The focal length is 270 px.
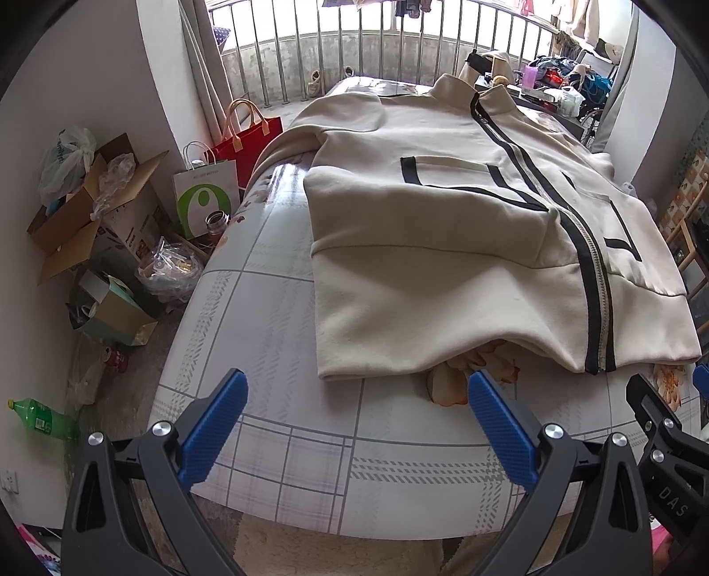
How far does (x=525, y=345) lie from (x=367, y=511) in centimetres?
13.7

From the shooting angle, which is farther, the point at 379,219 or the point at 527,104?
the point at 527,104

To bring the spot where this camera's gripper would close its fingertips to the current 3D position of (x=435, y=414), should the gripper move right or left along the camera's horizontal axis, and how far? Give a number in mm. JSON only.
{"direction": "right", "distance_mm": 47}

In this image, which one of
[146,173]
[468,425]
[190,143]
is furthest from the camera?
[190,143]

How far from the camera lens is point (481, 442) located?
131 mm

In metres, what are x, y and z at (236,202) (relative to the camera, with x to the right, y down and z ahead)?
(-0.416, -0.341, 0.852)

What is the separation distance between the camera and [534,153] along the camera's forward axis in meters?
0.290

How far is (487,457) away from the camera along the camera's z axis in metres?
0.126

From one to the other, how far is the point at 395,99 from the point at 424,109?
0.179ft

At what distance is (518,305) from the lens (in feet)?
0.520

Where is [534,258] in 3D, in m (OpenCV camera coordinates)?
(0.146, -0.033, 0.185)

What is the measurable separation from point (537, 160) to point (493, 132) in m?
0.101

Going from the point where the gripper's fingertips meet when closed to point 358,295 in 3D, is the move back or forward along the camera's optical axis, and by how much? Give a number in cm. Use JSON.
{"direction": "forward", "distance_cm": 4.8}

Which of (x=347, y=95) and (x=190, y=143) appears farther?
(x=190, y=143)

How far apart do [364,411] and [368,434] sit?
0.54 inches

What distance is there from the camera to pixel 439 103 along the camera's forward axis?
15.12 inches

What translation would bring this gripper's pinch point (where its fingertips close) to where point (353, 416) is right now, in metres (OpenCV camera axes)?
(0.000, 0.031, 0.013)

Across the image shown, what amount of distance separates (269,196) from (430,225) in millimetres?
160

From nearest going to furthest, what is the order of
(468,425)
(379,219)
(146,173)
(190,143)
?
1. (468,425)
2. (379,219)
3. (146,173)
4. (190,143)

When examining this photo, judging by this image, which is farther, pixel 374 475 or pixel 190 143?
pixel 190 143

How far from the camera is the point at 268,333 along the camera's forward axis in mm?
169

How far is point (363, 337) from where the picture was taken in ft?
0.525

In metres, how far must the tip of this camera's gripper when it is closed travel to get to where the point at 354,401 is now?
0.029

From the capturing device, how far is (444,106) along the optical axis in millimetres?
384

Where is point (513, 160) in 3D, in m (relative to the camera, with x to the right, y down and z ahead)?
(0.207, -0.181, 0.278)

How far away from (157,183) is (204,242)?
1.018 feet

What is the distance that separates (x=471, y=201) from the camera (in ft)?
0.569
